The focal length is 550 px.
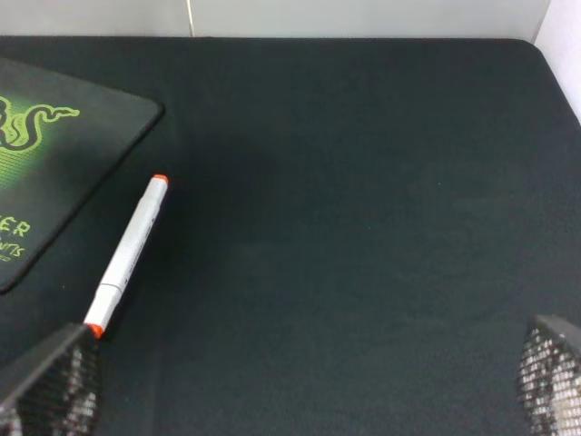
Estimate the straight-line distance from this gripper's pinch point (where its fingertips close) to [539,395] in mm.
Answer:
50

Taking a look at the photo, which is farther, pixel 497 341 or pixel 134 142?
pixel 134 142

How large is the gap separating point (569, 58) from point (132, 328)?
1.649 feet

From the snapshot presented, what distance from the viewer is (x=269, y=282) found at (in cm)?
41.5

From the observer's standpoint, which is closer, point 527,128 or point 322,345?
point 322,345

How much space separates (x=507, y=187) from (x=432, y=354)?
0.181 meters

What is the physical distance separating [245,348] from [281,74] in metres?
0.317

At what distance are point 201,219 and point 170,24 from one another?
0.285 m

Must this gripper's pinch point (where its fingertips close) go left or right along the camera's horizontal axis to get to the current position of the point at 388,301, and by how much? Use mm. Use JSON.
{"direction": "right", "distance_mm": 70}

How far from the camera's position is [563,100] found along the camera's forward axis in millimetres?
555

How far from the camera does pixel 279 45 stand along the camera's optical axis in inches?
24.33

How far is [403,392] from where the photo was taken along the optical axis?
1.183ft

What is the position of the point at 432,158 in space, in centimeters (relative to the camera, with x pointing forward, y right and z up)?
(50.0, 13.2, 5.7)

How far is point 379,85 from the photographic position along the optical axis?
1.870 ft

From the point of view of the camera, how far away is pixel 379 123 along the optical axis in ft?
1.748

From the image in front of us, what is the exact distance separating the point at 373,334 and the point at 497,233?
5.59 inches

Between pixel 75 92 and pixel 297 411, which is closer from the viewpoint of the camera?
pixel 297 411

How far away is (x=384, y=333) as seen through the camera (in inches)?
15.25

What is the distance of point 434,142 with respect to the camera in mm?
515

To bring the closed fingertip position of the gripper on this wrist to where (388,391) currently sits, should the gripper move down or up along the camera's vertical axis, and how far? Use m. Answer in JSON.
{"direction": "down", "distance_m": 0.081}

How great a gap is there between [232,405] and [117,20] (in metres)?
0.463

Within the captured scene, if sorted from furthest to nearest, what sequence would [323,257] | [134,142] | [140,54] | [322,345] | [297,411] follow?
[140,54]
[134,142]
[323,257]
[322,345]
[297,411]

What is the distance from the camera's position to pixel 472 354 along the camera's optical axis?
378 mm

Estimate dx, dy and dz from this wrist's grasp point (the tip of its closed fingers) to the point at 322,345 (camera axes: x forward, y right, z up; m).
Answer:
(0.262, 0.019, -0.056)

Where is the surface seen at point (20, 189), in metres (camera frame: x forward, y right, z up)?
(0.474, -0.230, 0.028)

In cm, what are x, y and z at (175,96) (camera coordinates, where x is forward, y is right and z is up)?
(55.8, -11.5, 12.7)

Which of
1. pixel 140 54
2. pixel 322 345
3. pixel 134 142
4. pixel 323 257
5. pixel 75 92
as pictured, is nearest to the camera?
pixel 322 345
